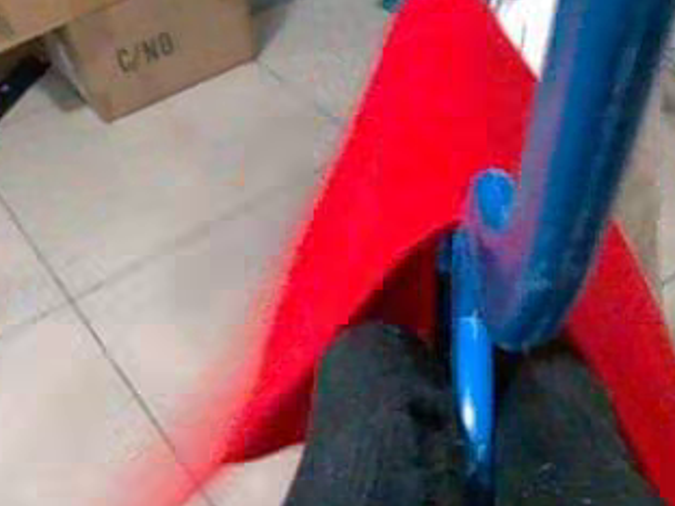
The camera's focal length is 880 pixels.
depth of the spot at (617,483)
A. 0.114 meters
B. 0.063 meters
B. 0.063 meters
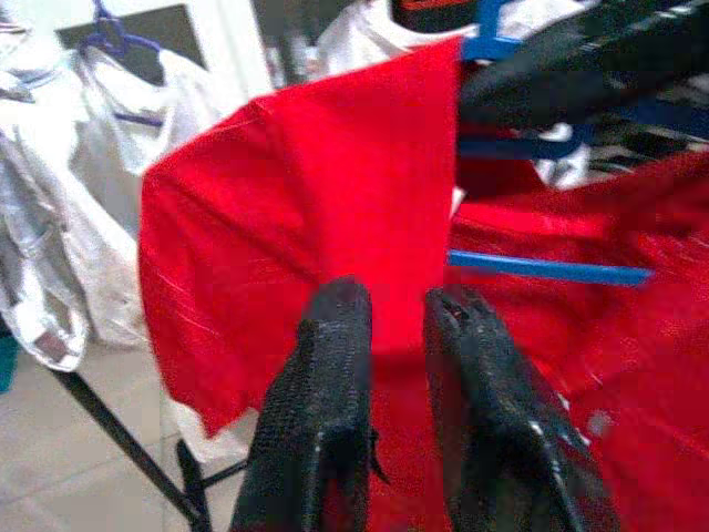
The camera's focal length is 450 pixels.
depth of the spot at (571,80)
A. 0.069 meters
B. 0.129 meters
B. 0.129 meters
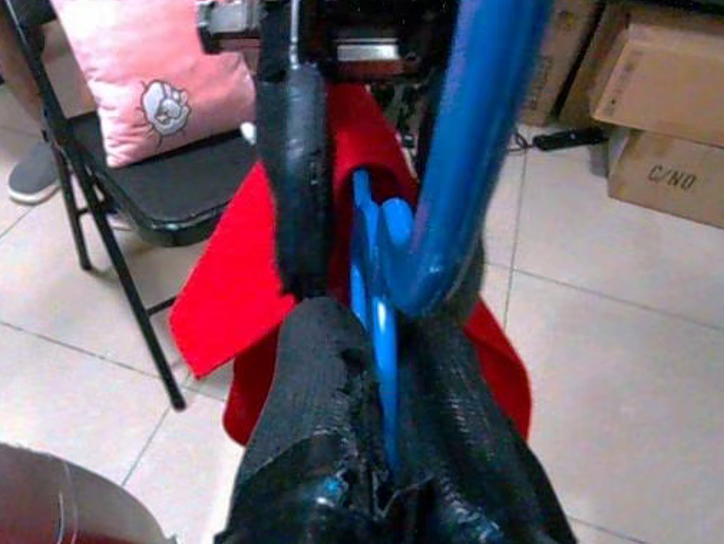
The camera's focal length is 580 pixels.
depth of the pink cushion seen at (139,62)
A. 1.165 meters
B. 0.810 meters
B. 0.810 meters
